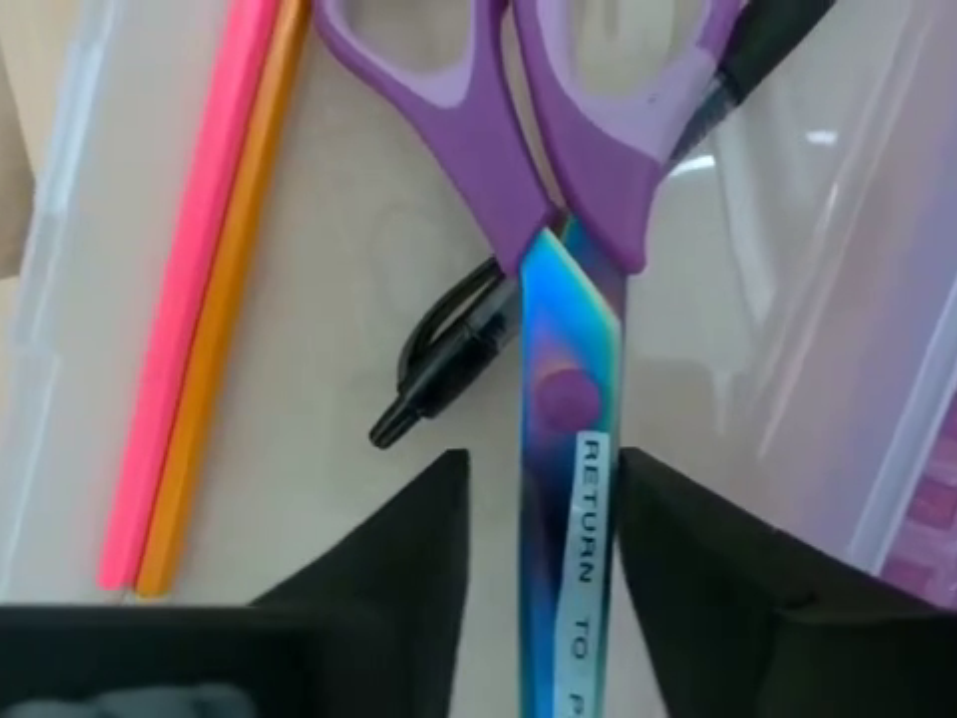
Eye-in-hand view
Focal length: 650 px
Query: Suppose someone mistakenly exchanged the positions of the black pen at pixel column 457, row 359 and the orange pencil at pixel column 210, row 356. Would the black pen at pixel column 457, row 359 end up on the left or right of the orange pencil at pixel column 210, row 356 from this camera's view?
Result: left
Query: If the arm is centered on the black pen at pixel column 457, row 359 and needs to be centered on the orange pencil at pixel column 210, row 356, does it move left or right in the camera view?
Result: left
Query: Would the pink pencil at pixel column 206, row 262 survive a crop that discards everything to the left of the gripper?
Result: no
